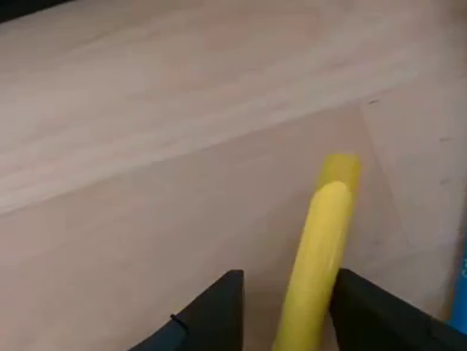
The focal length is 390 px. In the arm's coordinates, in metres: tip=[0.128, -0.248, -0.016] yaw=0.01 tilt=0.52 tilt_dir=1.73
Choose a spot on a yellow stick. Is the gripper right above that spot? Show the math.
Yellow stick: pixel (325, 228)
Spot straight below the gripper: (286, 282)
Gap right in the image ≈ 0.009 m
Gap up in the image ≈ 0.013 m
Image right, in the arm's axes = (cos(yaw), sin(yaw)) = (cos(0.01), sin(0.01)) = (1.000, 0.010)
Image up, in the arm's axes = (-sin(yaw), cos(yaw)) = (-0.010, 1.000)
Move = gap right × image right + gap up × image up = 0.009 × (1.000, 0.010) + 0.013 × (-0.010, 1.000) = (0.009, 0.013) m
Goal = tip + move = (0.128, -0.248) + (0.009, 0.013) = (0.137, -0.235) m
Distance to move = √(0.009² + 0.013²) = 0.016 m
Lined up (within 0.02 m)? 0.016 < 0.02, so yes
